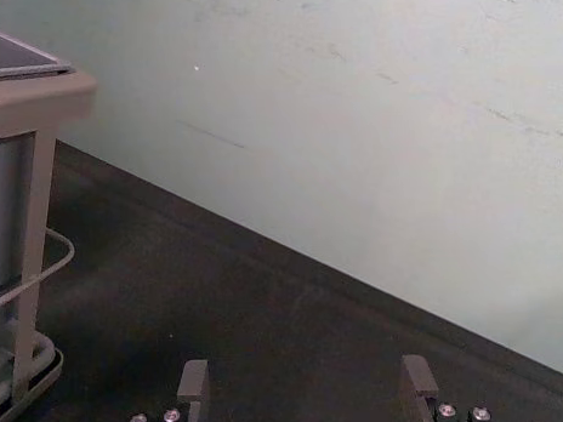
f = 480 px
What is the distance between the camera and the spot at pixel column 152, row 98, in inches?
29.8 inches.
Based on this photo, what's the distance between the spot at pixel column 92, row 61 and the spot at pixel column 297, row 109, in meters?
0.349 meters.
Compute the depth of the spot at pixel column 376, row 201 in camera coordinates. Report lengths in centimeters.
71.9 centimeters.
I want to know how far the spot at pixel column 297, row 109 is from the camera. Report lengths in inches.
27.4 inches.
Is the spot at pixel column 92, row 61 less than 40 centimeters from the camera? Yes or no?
No.
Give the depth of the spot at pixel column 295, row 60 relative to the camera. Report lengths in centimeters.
67.1 centimeters.
